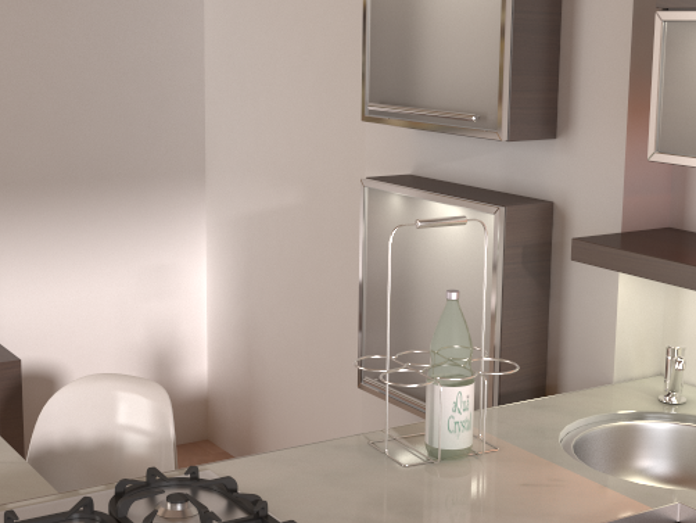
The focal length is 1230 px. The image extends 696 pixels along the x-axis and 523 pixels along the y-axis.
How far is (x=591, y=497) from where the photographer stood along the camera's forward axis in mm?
2169

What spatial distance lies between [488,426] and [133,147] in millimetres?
2572

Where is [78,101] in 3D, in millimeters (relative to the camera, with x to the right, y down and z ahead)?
(-1009, -597, 4567)

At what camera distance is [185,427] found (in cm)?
505

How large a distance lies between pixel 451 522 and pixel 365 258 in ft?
4.64

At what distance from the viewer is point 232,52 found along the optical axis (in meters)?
4.61

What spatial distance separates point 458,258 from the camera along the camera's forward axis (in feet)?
9.95

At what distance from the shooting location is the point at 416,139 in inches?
134

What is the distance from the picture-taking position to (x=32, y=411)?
4.68m

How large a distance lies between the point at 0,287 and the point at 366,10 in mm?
1993

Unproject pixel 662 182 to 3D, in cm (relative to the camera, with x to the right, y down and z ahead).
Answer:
(72, -18, 282)

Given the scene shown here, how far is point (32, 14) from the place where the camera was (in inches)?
174

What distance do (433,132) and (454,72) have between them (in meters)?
0.38

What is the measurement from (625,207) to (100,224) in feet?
8.15

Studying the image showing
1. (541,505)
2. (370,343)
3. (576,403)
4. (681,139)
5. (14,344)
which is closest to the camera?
(541,505)

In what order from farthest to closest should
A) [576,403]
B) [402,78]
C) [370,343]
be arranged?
[370,343]
[402,78]
[576,403]

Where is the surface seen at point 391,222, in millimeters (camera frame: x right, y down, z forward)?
(115, -103, 3264)

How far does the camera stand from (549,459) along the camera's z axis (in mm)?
2350

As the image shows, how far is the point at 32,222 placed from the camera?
14.9 feet

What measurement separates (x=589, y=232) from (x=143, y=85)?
2354mm

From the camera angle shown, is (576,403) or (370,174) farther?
(370,174)

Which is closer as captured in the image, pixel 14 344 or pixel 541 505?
pixel 541 505
